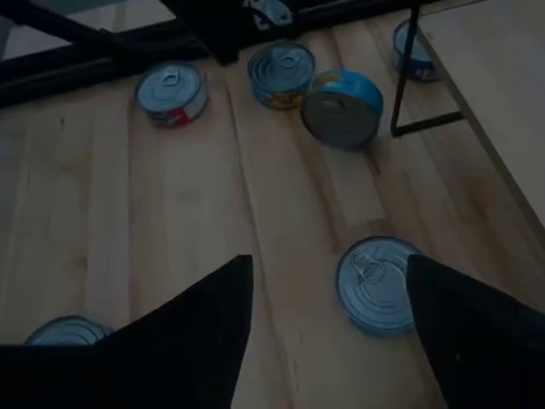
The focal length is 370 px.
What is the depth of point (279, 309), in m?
0.35
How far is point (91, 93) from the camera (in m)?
0.52
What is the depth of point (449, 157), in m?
0.41
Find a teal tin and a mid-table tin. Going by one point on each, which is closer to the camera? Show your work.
Teal tin: pixel (342, 108), depth: about 38.2 cm
Mid-table tin: pixel (378, 283), depth: about 32.1 cm
Depths: 32.1 < 38.2
Closer: mid-table tin
